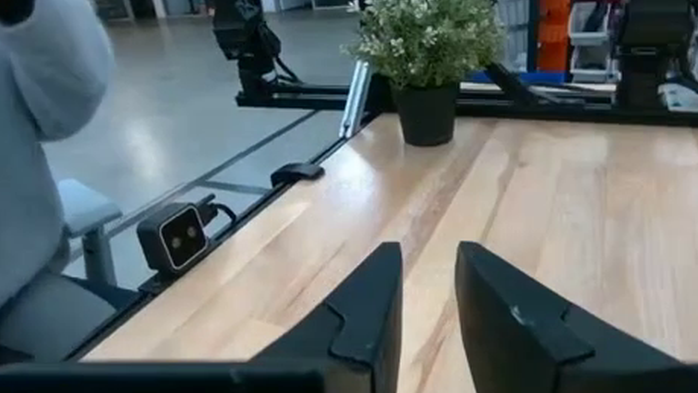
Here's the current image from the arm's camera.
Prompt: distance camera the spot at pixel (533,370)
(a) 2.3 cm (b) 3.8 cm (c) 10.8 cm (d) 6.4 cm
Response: (d) 6.4 cm

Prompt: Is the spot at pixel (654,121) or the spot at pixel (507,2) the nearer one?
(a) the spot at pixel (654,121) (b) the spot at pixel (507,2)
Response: (a) the spot at pixel (654,121)

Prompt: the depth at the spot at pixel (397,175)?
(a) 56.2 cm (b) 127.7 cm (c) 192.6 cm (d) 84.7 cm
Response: (a) 56.2 cm

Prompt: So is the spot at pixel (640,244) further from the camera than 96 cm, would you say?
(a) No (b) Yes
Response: (a) No

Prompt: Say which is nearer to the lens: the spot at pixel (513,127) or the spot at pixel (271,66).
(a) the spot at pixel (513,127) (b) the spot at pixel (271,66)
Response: (a) the spot at pixel (513,127)

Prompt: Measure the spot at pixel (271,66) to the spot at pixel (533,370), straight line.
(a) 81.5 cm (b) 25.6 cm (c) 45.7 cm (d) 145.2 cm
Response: (a) 81.5 cm

